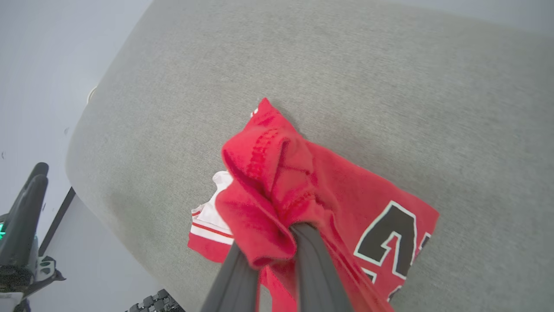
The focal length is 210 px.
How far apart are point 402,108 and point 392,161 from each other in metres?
0.062

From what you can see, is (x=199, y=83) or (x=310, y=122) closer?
(x=310, y=122)

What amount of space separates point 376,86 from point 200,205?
0.857ft

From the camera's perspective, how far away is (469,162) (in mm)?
199

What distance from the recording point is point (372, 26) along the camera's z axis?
0.278m

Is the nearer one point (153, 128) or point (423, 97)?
point (423, 97)

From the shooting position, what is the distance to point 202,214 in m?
0.257

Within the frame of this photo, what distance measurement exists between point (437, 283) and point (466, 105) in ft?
0.583

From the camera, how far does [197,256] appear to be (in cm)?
27.4

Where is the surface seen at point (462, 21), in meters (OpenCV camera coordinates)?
(0.227, -0.164, 0.248)

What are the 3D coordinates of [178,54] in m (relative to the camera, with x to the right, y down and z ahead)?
(-0.175, -0.181, 0.375)

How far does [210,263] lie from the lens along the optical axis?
0.866 ft

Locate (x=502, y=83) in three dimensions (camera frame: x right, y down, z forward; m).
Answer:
(0.238, -0.076, 0.212)

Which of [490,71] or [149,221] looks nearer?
[490,71]

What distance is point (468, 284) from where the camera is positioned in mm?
177

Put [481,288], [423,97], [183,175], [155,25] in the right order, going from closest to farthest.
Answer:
[481,288] < [423,97] < [183,175] < [155,25]

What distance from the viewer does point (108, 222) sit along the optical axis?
350mm

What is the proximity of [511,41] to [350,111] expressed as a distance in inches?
7.80

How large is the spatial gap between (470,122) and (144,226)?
1.423 feet

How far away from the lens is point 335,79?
26.5 cm

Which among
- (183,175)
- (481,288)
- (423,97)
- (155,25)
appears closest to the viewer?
(481,288)

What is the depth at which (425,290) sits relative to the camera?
18.6cm

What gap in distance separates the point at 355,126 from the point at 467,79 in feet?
0.427
